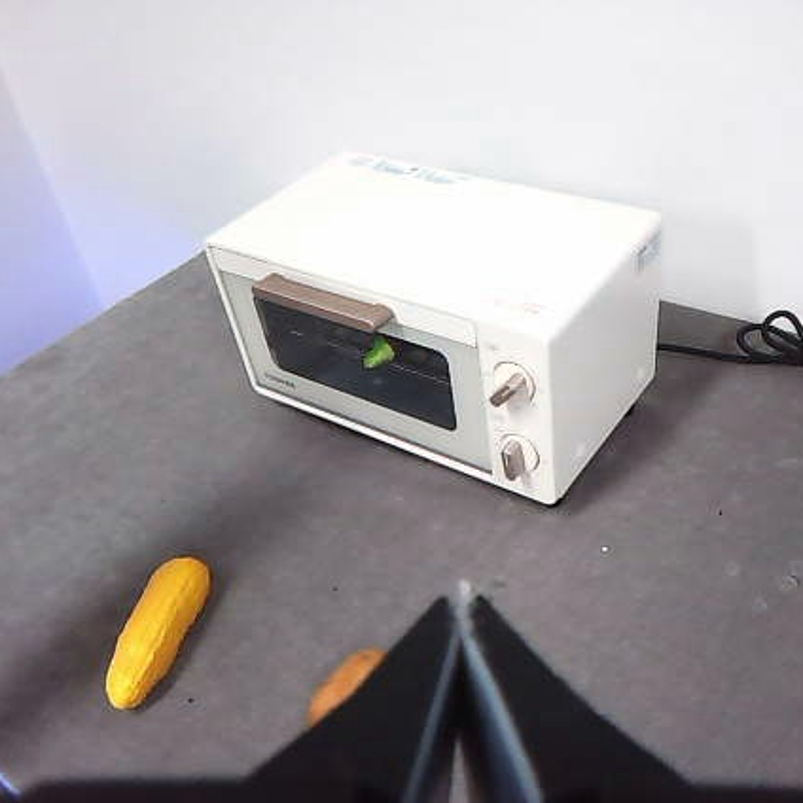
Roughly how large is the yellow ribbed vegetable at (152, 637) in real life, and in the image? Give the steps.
Physical size ≈ 12.6 cm
Opposite edges: (116, 705), (194, 560)
Size in pixels = √((194 - 116)² + (705 - 560)²) = 165 px
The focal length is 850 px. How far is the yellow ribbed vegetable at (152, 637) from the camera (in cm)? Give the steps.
Depth = focal length × physical size / size in pixels = 850 × 12.6 / 165 = 64.9 cm
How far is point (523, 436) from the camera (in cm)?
69.1
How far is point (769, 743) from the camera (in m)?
0.587
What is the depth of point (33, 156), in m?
1.523
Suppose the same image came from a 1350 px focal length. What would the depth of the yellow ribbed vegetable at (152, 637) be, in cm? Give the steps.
Depth = focal length × physical size / size in pixels = 1350 × 12.6 / 165 = 103.1 cm
